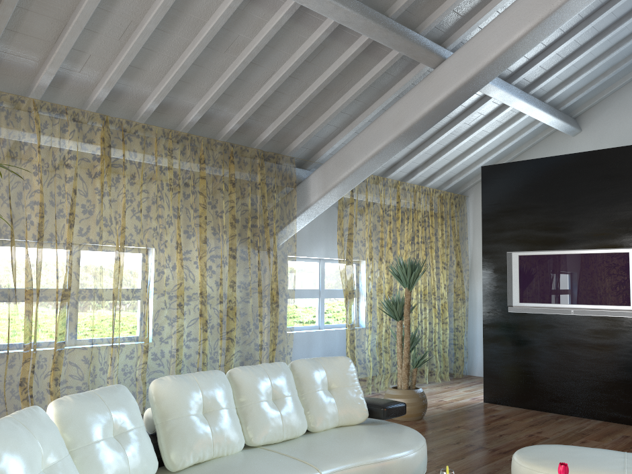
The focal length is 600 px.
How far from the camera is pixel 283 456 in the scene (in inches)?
118

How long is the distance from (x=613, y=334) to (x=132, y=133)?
7.81 meters

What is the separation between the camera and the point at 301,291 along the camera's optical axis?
24.8 feet

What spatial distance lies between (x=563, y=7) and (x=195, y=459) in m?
4.14

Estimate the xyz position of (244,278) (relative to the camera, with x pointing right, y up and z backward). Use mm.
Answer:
(-1296, -765, -10857)

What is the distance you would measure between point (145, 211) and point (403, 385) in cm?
614

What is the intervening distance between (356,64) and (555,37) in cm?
218

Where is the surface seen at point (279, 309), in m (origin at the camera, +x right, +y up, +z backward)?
(-0.69, -1.39, -11.40)

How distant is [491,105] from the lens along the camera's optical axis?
6761 millimetres

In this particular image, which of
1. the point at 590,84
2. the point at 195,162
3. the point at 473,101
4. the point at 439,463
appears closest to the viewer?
the point at 439,463

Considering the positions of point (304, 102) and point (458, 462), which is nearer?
point (458, 462)

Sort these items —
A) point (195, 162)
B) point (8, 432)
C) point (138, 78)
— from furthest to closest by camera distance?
1. point (195, 162)
2. point (138, 78)
3. point (8, 432)

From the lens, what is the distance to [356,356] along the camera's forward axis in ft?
37.7

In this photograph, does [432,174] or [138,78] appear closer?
[138,78]

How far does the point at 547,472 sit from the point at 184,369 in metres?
7.39

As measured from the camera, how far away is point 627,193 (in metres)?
5.59

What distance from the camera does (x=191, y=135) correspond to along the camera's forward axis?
10.4 metres

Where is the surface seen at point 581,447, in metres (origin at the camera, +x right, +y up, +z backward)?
(1.50, -1.19, -3.34)

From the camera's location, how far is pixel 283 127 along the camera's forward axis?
19.2 ft

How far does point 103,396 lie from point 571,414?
4.81 meters

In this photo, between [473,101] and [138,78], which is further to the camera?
[473,101]

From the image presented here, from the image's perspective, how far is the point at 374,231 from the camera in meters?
13.6

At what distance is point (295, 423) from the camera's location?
3.33 meters
